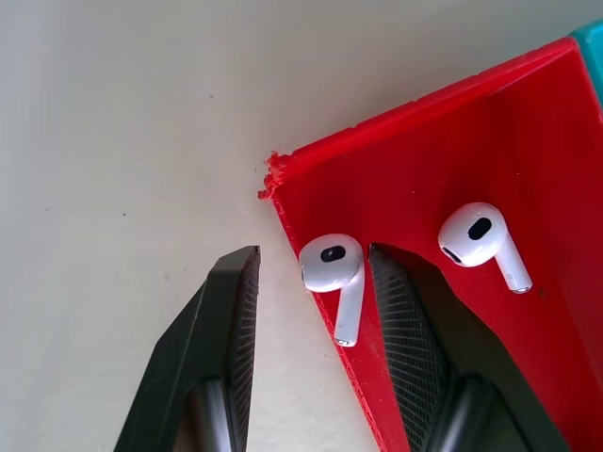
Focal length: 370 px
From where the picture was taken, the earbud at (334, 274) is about 8.4 centimetres away.
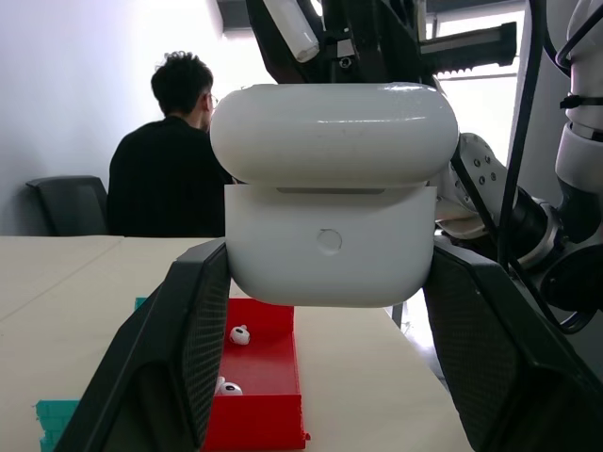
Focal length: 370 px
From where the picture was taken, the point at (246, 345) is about 31.2 centimetres away.
